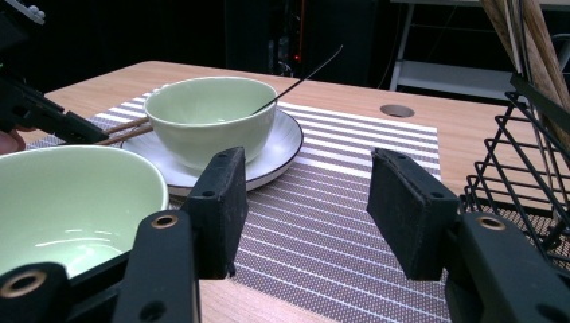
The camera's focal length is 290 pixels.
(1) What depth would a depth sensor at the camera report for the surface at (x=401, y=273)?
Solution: The camera sees the surface at (x=401, y=273) at a depth of 0.20 meters.
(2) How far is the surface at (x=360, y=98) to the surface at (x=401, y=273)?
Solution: The segment joining the surface at (x=360, y=98) and the surface at (x=401, y=273) has a length of 0.33 meters.
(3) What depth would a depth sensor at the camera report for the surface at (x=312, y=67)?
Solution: The distance between the camera and the surface at (x=312, y=67) comes out to 2.01 meters.
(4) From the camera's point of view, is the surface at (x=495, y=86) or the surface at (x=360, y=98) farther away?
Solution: Out of the surface at (x=360, y=98) and the surface at (x=495, y=86), the one further from the camera is the surface at (x=495, y=86).
